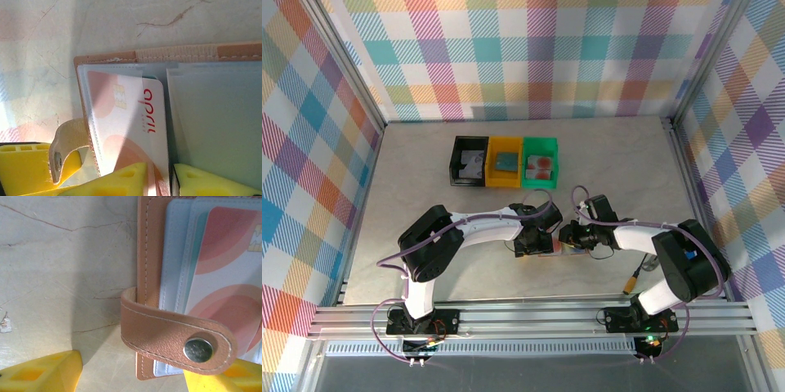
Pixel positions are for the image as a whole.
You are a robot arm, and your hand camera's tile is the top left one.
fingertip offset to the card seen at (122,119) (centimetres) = left: 1.8, up: 1.5, forward: 1.9
